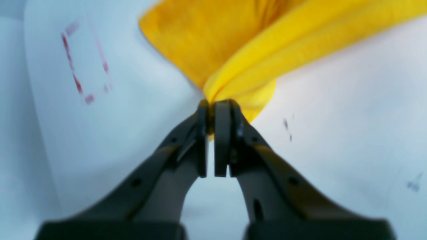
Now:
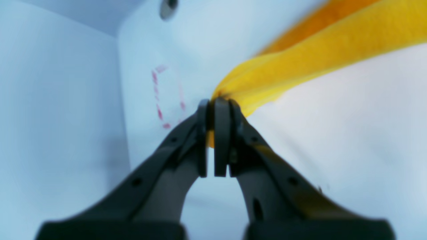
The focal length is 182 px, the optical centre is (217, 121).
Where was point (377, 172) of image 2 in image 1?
[340, 82]
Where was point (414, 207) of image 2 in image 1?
[387, 110]
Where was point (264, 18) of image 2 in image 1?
out of view
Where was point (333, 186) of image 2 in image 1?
[296, 115]
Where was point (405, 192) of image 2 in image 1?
[374, 95]
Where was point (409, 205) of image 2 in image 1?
[382, 109]
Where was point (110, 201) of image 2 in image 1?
on the gripper
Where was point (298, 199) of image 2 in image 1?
on the gripper
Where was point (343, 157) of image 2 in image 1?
[302, 77]
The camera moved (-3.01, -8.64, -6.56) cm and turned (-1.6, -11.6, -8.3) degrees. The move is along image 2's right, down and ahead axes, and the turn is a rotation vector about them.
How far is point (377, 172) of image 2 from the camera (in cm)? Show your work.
Same point in image 1: (340, 82)
Lens distortion: small
With the camera's turn undone = (340, 82) rotated by (1.6, 11.6, 8.3) degrees = (410, 94)
Disparity in y = 94 - 172 = -78 px
Pixels from centre = 94 - 121 = -27 px
Depth = (focal length × move down - pixels from centre × move ahead) / disparity = (182 × (-8.64) - (-27) × (-6.56)) / (-78) = (-1572.48 - 177.12) / (-78) = -1749.6 / (-78) = 22.4 cm
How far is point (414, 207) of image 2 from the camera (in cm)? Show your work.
Same point in image 1: (387, 110)
Lens distortion: too large to triangulate
Depth by eye ≈ 19.9 cm
